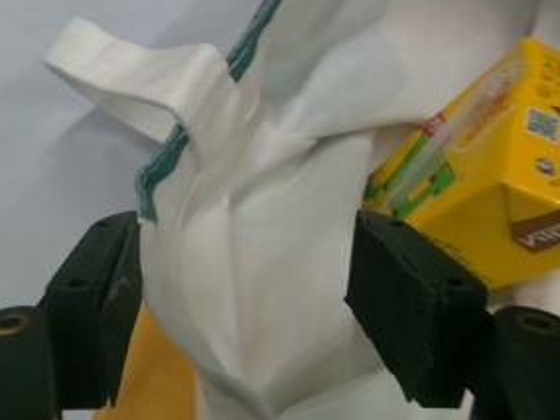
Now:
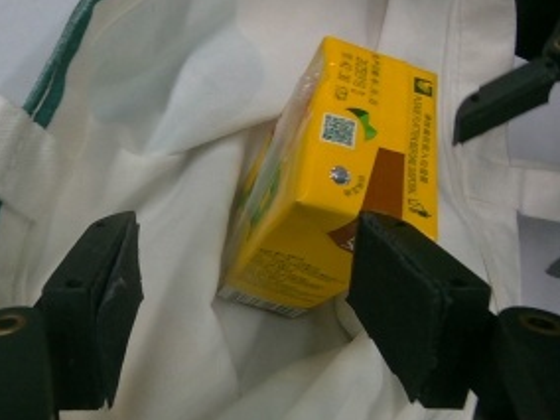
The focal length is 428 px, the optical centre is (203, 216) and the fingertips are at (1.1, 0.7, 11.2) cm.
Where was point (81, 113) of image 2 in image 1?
[258, 78]
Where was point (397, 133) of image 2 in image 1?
out of view
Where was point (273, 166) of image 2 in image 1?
[433, 159]
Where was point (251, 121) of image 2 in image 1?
[390, 120]
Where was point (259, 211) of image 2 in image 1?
[409, 201]
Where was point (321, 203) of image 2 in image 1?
[527, 189]
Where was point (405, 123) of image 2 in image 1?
out of view
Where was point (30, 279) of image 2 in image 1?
[185, 219]
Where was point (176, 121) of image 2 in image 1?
[315, 108]
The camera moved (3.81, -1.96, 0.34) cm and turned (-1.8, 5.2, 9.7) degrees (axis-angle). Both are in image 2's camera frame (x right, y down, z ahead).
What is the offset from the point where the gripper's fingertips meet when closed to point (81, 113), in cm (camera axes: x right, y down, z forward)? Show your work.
Match in image 1: (258, 78)
Lens distortion: small
Corrected for the turn = (258, 78) rotated by (1.8, -5.2, -9.7) degrees = (194, 60)
Disparity in x = 194 − 81 = 113 px
Pixels from centre = 194 − 203 = -9 px
Depth = (focal length × move right − pixels from centre × move ahead) / disparity = (428 × 3.81 − (-9) × 0.34) / 113 = (1630.68 − (-3.06)) / 113 = 1633.74 / 113 = 14.5 cm
Right of the camera = (x − centre x) × depth / focal length = (81 − 203) × 14.5 / 428 = -4.1 cm
Down from the camera = (y − centre y) × depth / focal length = (113 − 216) × 14.5 / 428 = -3.5 cm
Offset = (right, down, depth) − fingertips = (-4.1, -3.5, 14.5) − (1.1, 0.7, 11.2) = (-5.2, -4.2, 3.3) cm
If I closed now, would that point be between the fingertips? no
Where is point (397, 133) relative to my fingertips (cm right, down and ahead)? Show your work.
Match in image 1: out of view, so can't triangulate
Depth ≈ 12.7 cm
Right of the camera = (x − centre x) × depth / focal length = (397 − 203) × 12.7 / 428 = 5.8 cm
Down from the camera = (y − centre y) × depth / focal length = (133 − 216) × 12.7 / 428 = -2.5 cm
Offset = (right, down, depth) − fingertips = (5.8, -2.5, 12.7) − (1.1, 0.7, 11.2) = (4.7, -3.2, 1.5) cm
If I closed now, would that point be between the fingertips? no
